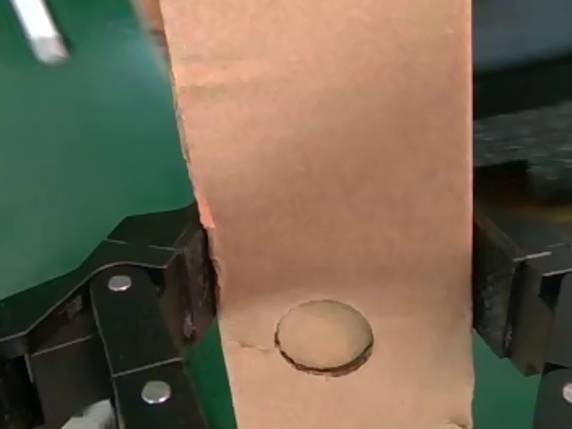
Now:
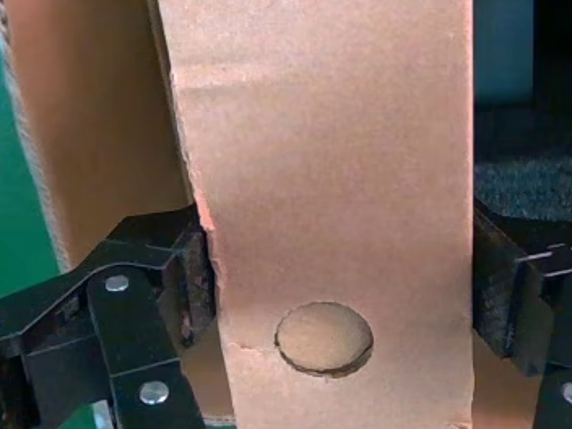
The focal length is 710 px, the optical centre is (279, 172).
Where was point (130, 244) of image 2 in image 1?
on the gripper
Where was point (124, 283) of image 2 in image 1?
on the gripper
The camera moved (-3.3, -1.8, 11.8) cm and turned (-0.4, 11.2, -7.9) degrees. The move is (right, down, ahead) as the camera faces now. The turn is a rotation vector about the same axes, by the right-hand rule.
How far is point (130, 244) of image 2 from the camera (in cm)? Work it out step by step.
In image 1: it moves with the camera, so can't triangulate
Depth ~ 14.0 cm
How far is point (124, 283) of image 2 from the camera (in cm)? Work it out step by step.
In image 1: it moves with the camera, so can't triangulate
Depth ~ 12.1 cm
